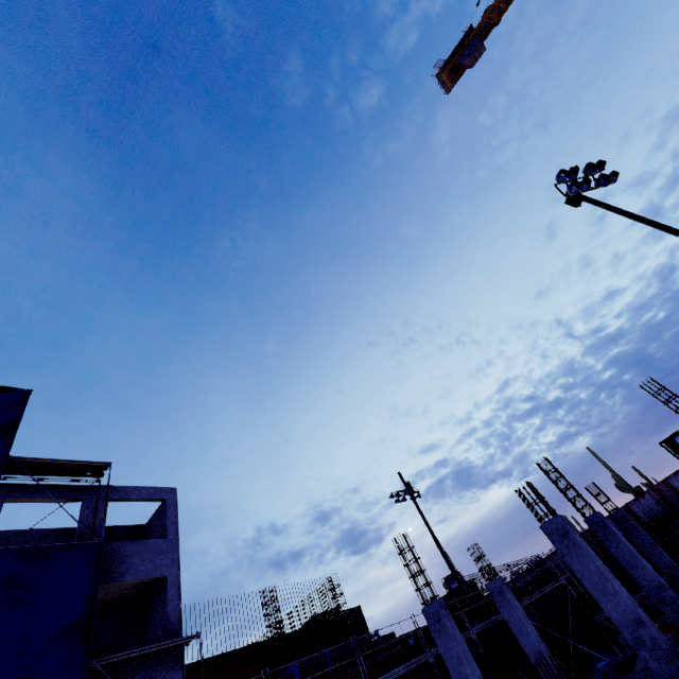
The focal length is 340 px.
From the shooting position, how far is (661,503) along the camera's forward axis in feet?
99.3

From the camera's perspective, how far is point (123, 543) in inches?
650

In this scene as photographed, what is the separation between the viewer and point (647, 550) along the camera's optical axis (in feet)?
49.0

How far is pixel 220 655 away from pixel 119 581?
5703mm

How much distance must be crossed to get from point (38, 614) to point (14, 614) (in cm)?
68

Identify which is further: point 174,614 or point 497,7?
point 497,7

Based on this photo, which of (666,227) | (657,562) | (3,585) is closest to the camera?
(3,585)

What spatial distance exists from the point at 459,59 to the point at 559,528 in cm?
5459

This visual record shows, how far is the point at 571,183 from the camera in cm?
1518

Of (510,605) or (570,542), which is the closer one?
(570,542)

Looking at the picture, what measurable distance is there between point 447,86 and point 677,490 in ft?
173

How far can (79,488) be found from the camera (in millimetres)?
17109

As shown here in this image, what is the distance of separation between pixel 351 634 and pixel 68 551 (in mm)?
15910

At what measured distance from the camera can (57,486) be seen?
1661 centimetres

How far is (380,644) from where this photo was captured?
58.3ft

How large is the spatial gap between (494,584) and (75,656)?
15.9 meters

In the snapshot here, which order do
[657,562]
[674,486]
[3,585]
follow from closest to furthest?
1. [3,585]
2. [657,562]
3. [674,486]

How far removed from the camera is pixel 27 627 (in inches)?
452

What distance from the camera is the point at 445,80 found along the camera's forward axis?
45.6 metres

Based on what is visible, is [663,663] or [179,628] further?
[179,628]

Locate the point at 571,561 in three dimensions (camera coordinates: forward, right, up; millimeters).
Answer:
(9031, 6167, -5913)

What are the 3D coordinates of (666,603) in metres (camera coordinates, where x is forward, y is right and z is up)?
(10.88, 10.49, -8.45)

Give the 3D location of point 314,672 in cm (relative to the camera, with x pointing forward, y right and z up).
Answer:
(1752, -129, -1716)
